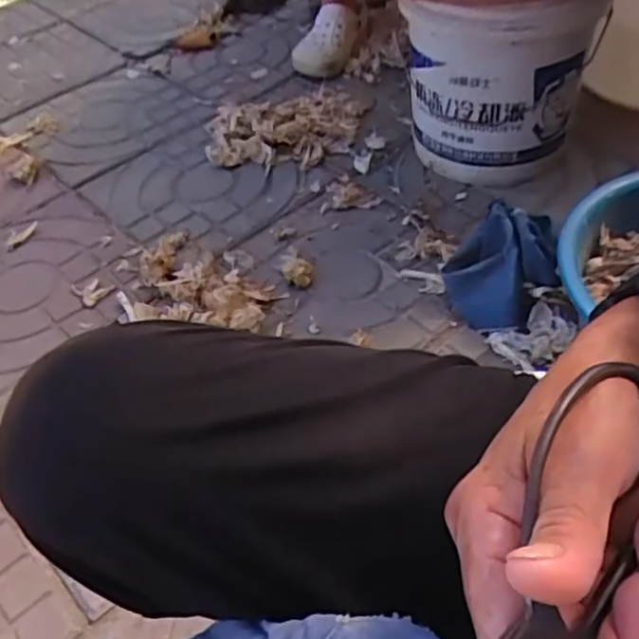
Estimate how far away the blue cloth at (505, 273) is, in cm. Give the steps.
Edges: (548, 216), (466, 323)
Physical size ≈ 15.7 cm
Apparent size = √((548 - 466)² + (323 - 216)²) = 135 px
Focal length ≈ 670 px
Depth = focal length × physical size / apparent size = 670 × 15.7 / 135 = 77.9 cm
